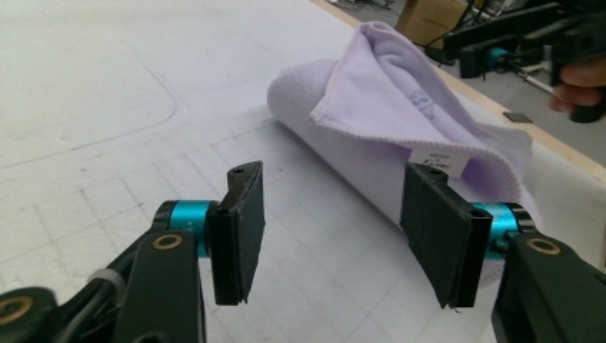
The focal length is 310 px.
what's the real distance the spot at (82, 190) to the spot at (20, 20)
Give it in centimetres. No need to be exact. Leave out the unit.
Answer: 20
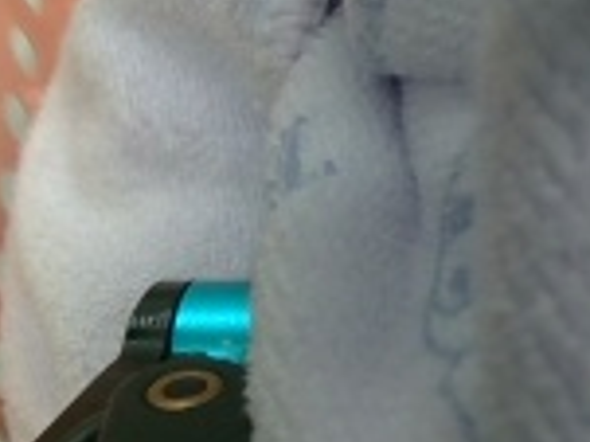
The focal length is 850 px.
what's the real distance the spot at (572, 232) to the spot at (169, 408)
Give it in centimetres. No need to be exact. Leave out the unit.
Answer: 4
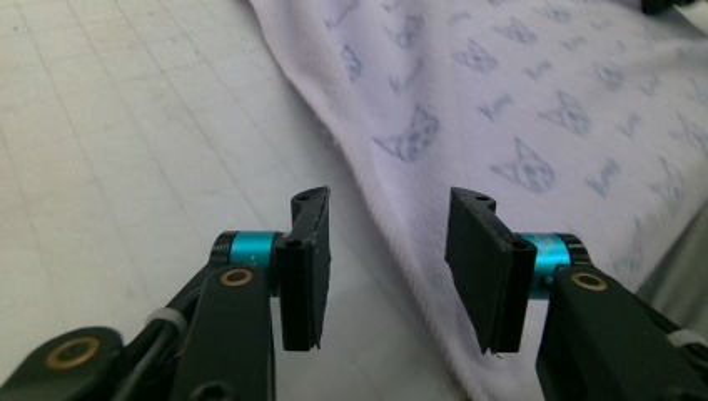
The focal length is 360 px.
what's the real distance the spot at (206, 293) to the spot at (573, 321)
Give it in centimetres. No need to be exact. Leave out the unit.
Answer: 6
